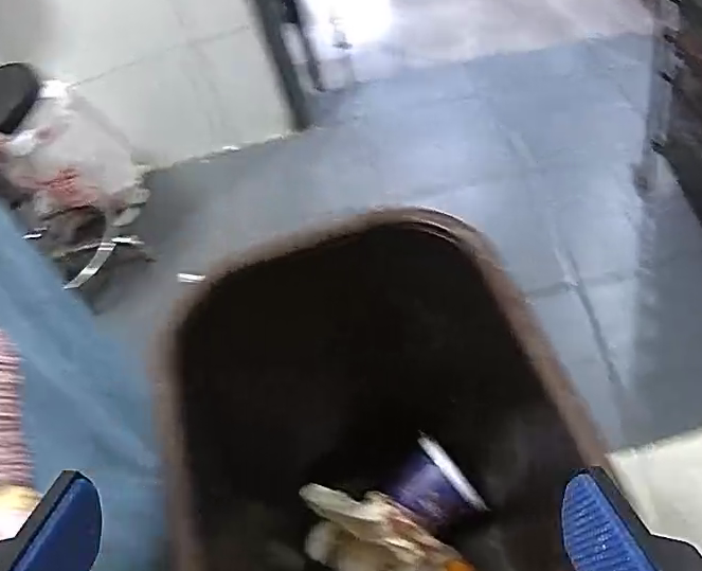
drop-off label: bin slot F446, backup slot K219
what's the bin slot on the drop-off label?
slot F446
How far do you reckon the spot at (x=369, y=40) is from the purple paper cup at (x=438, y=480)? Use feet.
5.7 ft
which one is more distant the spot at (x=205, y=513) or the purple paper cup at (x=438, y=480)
the purple paper cup at (x=438, y=480)
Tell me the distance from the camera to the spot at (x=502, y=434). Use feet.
1.5 ft
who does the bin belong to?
can't tell from the photo
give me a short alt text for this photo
a gripper's view looking down into a dark bin with some trash at the bottom, on a grey tiled floor.
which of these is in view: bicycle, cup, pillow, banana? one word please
cup
